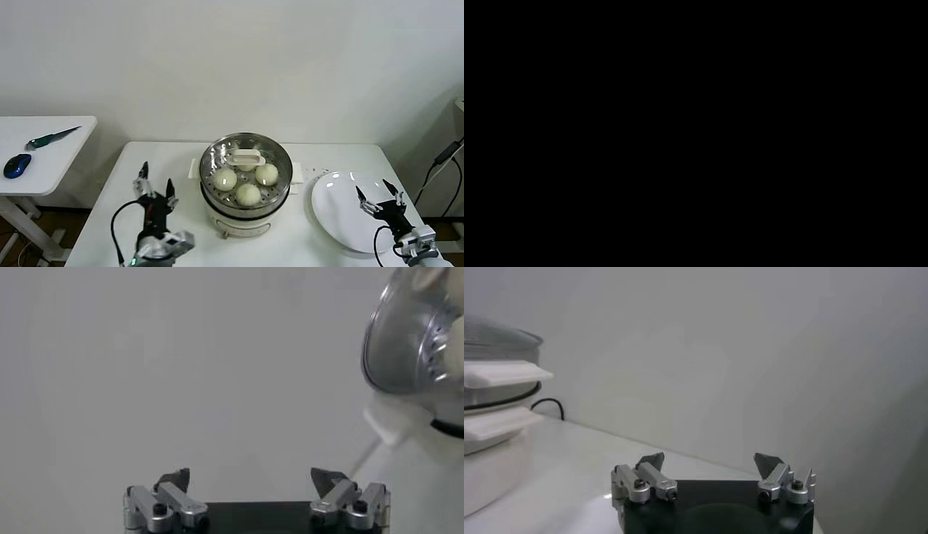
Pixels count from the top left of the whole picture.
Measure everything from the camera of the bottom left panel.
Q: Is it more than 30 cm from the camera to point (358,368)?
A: Yes.
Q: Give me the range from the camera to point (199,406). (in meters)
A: It's 0.617 m away.
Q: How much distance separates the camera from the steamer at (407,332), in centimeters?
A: Estimated at 34.6 cm.
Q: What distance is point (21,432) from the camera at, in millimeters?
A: The camera is 650 mm from point (21,432).
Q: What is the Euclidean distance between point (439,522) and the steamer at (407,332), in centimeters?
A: Around 26.3 cm, point to point.
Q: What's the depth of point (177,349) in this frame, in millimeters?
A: Maybe 587 mm.
